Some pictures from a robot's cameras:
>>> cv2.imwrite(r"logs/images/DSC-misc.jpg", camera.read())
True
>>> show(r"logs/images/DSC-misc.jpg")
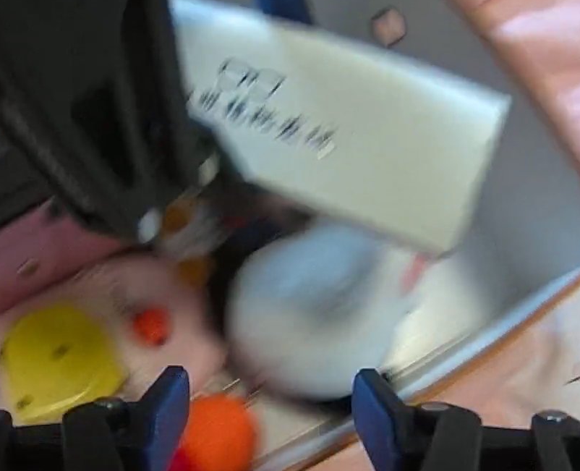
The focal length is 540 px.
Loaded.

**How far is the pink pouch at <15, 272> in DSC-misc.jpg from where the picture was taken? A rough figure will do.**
0.23 m

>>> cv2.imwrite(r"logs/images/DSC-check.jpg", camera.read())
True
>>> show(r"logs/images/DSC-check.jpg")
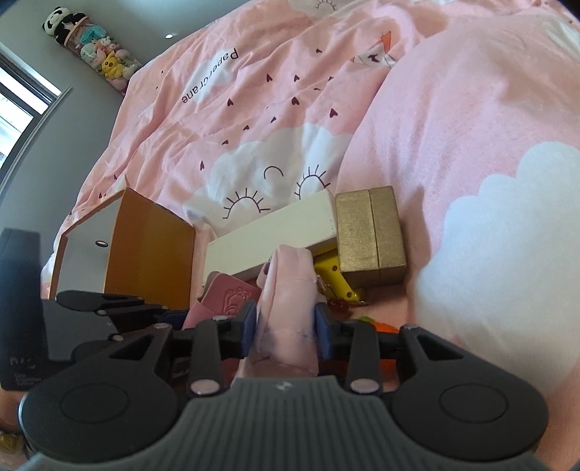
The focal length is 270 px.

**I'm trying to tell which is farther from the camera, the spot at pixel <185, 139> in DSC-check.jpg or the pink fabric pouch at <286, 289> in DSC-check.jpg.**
The spot at pixel <185, 139> in DSC-check.jpg

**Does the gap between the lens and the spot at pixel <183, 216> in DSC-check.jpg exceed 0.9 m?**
No

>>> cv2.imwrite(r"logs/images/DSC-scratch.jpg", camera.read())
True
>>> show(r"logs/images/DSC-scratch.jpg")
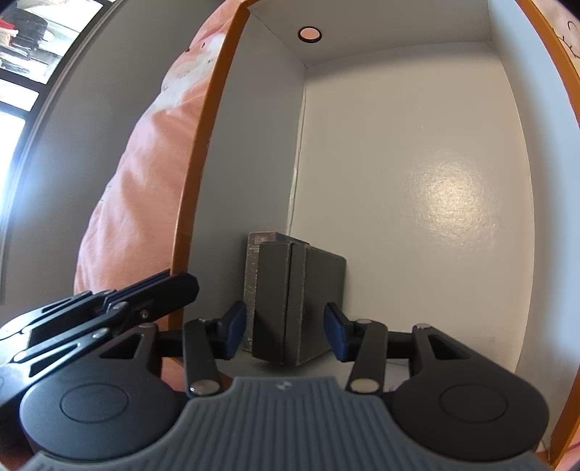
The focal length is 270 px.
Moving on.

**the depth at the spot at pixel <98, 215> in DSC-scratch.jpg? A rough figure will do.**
0.25 m

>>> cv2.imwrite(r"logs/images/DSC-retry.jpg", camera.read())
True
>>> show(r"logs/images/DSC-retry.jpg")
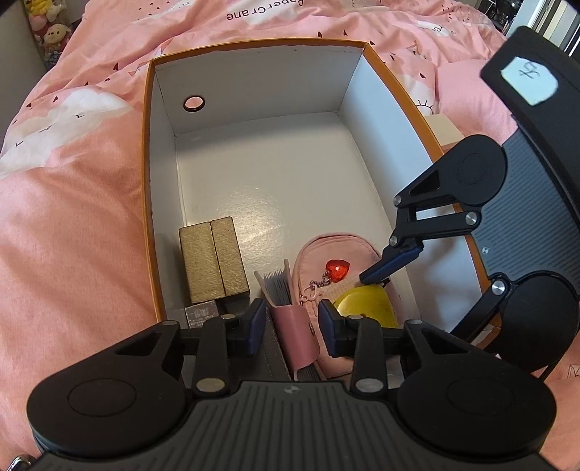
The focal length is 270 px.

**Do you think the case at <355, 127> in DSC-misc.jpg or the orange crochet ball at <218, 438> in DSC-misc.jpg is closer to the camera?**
The case

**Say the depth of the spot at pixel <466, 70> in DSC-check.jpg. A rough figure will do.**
0.13 m

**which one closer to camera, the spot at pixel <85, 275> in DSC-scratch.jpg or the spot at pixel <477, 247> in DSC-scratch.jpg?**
The spot at pixel <477, 247> in DSC-scratch.jpg

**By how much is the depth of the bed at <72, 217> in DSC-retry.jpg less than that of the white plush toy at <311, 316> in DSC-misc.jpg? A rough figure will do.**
0.10 m

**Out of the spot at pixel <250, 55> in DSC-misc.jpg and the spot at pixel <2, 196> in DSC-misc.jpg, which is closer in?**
The spot at pixel <250, 55> in DSC-misc.jpg

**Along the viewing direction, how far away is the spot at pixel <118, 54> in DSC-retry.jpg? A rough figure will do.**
0.33 m

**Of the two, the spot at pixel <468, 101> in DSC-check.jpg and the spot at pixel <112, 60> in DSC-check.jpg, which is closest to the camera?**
The spot at pixel <468, 101> in DSC-check.jpg

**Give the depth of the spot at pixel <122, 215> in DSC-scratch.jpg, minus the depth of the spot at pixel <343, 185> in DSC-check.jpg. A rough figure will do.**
-0.05 m

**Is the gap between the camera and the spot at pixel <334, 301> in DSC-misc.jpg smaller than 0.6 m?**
Yes

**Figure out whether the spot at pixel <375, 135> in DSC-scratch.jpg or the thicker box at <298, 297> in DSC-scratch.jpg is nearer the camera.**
The thicker box at <298, 297> in DSC-scratch.jpg

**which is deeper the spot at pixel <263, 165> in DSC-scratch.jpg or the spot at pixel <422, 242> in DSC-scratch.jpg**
The spot at pixel <263, 165> in DSC-scratch.jpg

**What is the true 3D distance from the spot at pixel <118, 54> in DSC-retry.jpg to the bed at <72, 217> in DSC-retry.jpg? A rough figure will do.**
0.43 m

